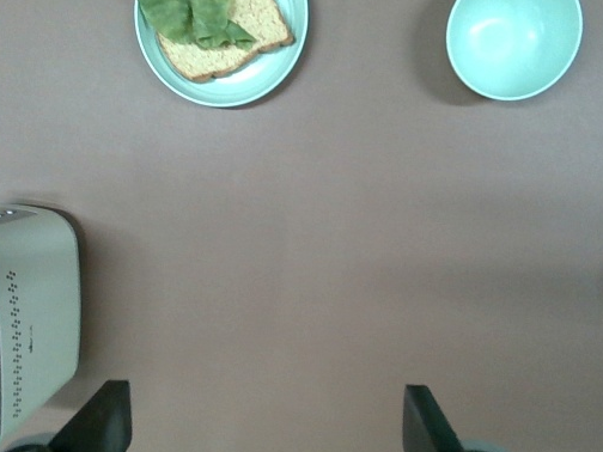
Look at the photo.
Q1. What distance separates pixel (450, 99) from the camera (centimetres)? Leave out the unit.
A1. 54.8

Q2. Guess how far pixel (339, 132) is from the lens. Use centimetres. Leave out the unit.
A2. 56.3

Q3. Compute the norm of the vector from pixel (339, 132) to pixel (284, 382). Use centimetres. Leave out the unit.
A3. 33.9

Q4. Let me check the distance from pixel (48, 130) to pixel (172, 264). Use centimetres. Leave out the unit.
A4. 23.2

